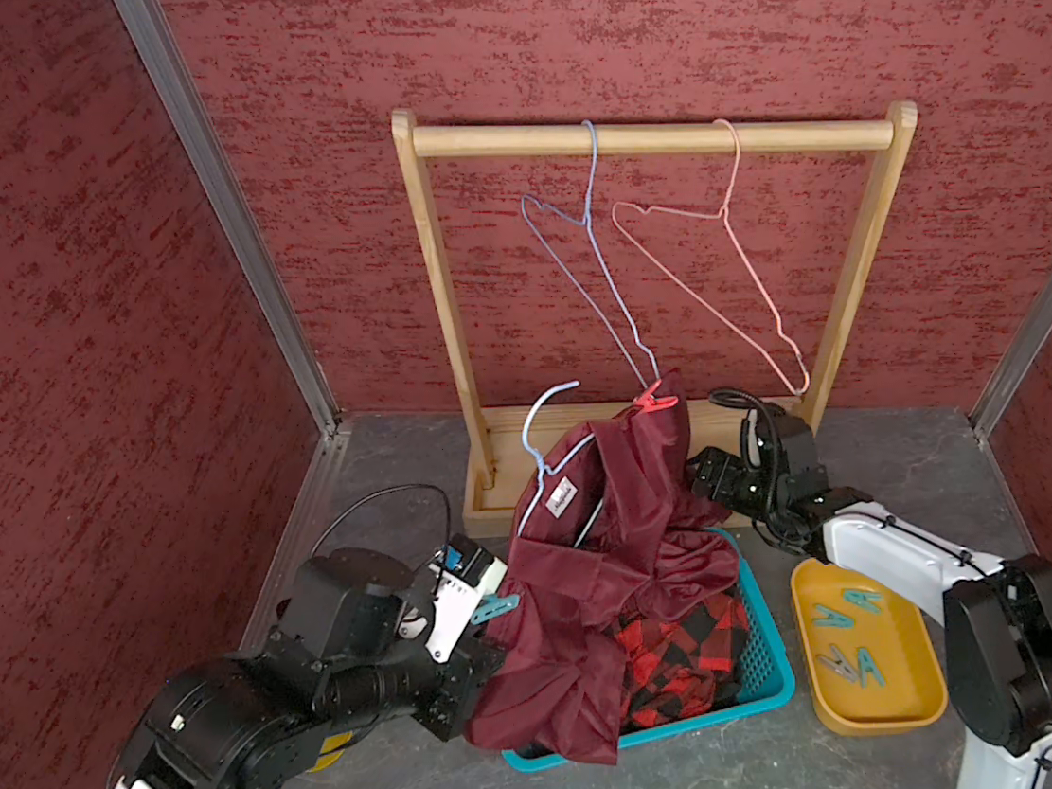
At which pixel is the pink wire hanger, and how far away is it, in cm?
(798, 354), 77.7 cm
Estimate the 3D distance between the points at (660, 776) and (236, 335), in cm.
84.1
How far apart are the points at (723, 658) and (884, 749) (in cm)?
25.0
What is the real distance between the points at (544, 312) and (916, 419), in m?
0.685
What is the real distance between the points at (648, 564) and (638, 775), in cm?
27.3
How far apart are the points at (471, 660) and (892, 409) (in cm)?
98.8
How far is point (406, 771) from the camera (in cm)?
84.7
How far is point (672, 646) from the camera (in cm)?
82.5
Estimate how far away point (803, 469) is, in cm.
75.7
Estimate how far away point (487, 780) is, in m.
0.844
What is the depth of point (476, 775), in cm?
84.7
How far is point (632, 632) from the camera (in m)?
0.860
